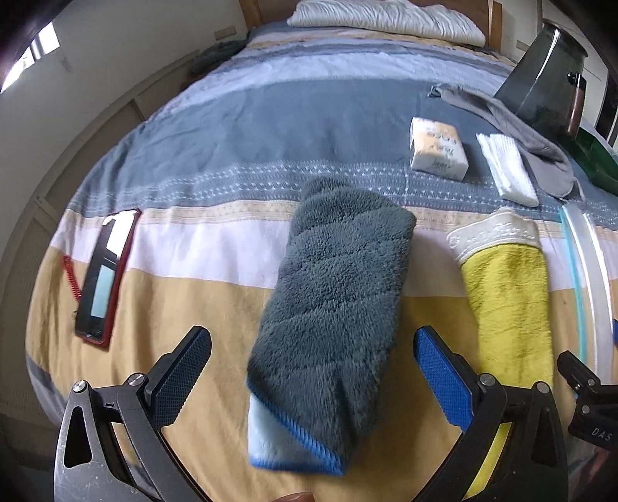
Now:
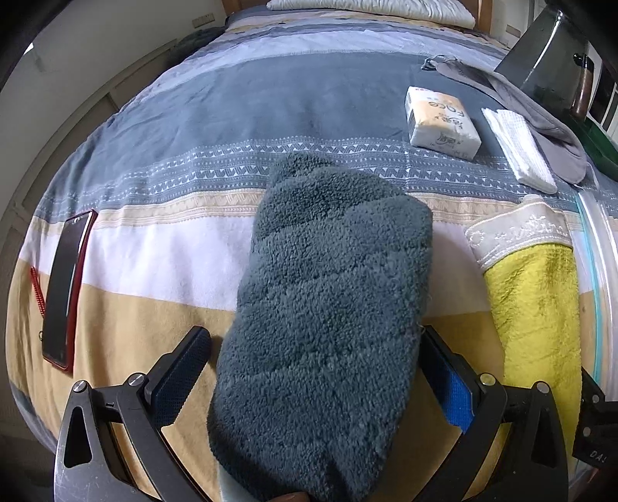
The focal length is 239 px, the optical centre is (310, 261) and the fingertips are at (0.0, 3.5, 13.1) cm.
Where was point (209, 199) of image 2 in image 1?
[252, 206]
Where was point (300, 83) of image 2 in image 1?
[321, 110]
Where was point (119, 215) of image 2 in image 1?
[167, 214]
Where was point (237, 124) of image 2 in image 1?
[270, 146]
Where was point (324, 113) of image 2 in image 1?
[342, 140]
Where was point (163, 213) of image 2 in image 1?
[210, 215]
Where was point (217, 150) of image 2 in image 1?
[256, 167]
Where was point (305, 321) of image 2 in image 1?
[326, 280]
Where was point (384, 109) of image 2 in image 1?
[392, 136]
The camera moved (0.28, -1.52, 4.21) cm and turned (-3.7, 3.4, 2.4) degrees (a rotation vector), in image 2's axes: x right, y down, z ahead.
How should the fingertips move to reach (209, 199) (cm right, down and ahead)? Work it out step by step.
In image 1: (252, 206)
Lens distortion: too large to triangulate
Depth by eye ≈ 13.6 cm
Right of the camera ≈ -6.3 cm
Down from the camera ≈ -3.9 cm
Offset = (right, down, depth) - fingertips = (-6.3, -3.9, 13.6) - (0.0, 3.5, 13.1) = (-6.3, -7.4, 0.5) cm
Between the fingers? no
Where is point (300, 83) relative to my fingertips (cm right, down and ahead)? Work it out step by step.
In image 1: (321, 110)
Lens distortion: too large to triangulate
Depth by eye ≈ 20.6 cm
Right of the camera ≈ -1.1 cm
Down from the camera ≈ -19.3 cm
Offset = (right, down, depth) - fingertips = (-1.1, -19.3, 20.6) - (0.0, 3.5, 13.1) = (-1.1, -22.8, 7.5) cm
Between the fingers? no
